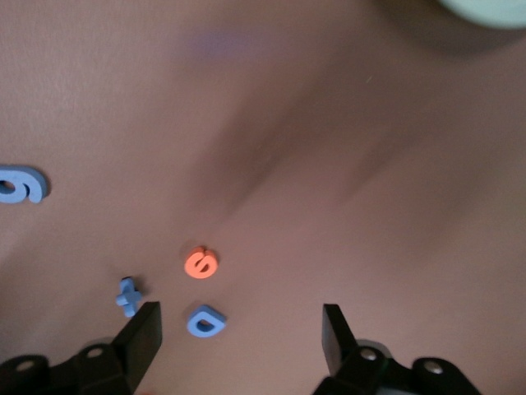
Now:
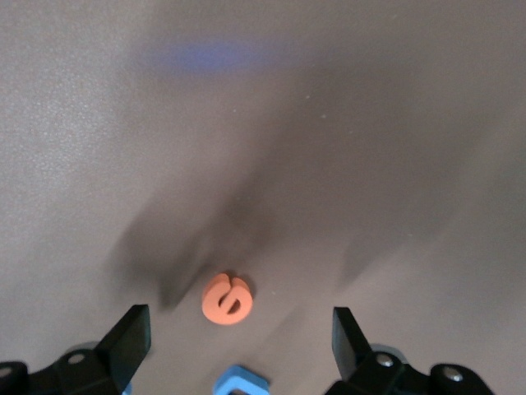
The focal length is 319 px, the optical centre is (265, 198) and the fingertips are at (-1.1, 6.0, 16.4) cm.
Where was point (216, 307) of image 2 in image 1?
[193, 267]
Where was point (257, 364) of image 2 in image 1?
[219, 304]
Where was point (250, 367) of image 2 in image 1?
[213, 306]
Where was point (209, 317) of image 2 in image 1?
[188, 273]
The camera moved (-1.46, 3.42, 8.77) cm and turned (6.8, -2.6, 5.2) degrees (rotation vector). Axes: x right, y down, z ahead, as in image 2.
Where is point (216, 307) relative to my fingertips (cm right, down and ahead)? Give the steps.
Same point in image 1: (193, 267)
Lens distortion: small
Corrected for the turn = (193, 267) rotated by (-6.8, 2.6, -5.2) degrees = (214, 313)
Shift in y = 313 - 307 = 6 px, too small to triangulate
Depth by eye ≈ 16.3 cm
Right of the camera = (x - centre x) · depth / focal length = (216 - 265) · 16.3 / 319 = -2.5 cm
Down from the camera = (y - centre y) · depth / focal length = (307 - 198) · 16.3 / 319 = 5.6 cm
Offset = (right, down, depth) - fingertips = (-2.5, 5.6, 16.3) - (-1.1, 6.0, 16.4) = (-1.4, -0.4, -0.1) cm
Is that point where the fingertips would close? yes
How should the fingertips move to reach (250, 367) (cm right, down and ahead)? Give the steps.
Same point in image 1: (213, 306)
Lens distortion: small
Corrected for the turn = (213, 306) rotated by (-6.8, 2.6, -5.2) degrees = (238, 353)
Shift in y = 353 - 367 = -14 px
Pixels from centre = 353 - 198 = 155 px
Depth = (focal length · move down - pixels from centre · move ahead) / shift = (319 · 3.42 - 155 · 8.77) / (-14) = (1090.98 - 1359.35) / (-14) = -268.37 / (-14) = 19.2 cm
Right of the camera = (x - centre x) · depth / focal length = (250 - 265) · 19.2 / 319 = -0.9 cm
Down from the camera = (y - centre y) · depth / focal length = (367 - 198) · 19.2 / 319 = 10.2 cm
Offset = (right, down, depth) - fingertips = (-0.9, 10.2, 19.2) - (-1.1, 6.0, 16.4) = (0.2, 4.2, 2.8) cm
Is that point where the fingertips would close? no
